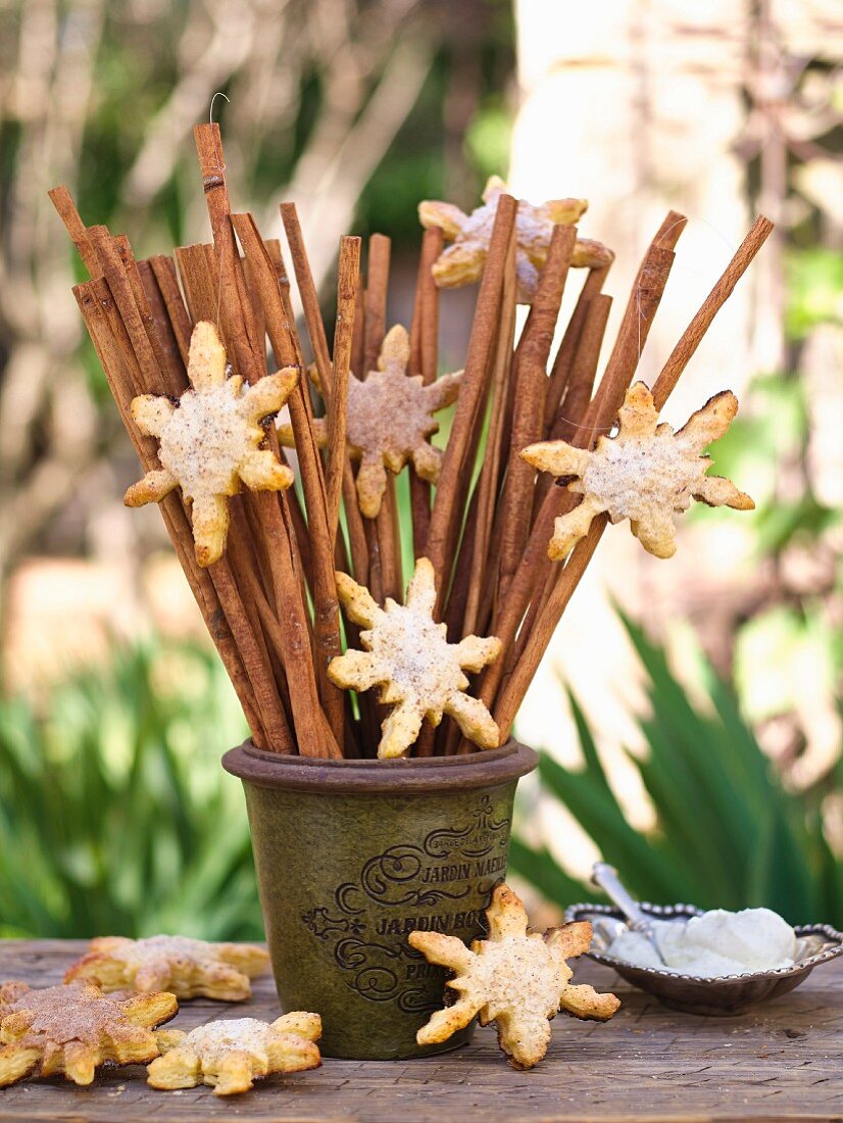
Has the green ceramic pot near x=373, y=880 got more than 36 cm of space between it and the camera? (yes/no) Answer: Yes.
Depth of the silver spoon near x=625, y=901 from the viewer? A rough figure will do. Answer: 94 cm.
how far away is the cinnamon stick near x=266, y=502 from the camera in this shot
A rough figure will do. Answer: 80 cm.
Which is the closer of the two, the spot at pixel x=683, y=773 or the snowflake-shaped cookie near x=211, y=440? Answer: The snowflake-shaped cookie near x=211, y=440.
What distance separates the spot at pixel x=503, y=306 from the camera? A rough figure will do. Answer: 88 cm.
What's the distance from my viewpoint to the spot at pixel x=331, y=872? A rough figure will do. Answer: 81 cm.
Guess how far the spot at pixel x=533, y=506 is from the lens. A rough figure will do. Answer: 88 cm.
